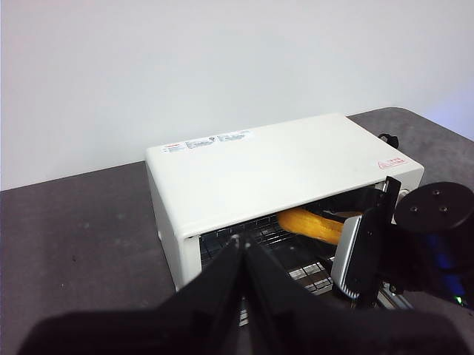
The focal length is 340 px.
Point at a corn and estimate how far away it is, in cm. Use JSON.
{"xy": [315, 224], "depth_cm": 42.9}
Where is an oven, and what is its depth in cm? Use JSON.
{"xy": [281, 163], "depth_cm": 47.9}
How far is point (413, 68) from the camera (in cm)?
110.3
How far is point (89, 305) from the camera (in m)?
0.524
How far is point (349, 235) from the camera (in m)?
0.283
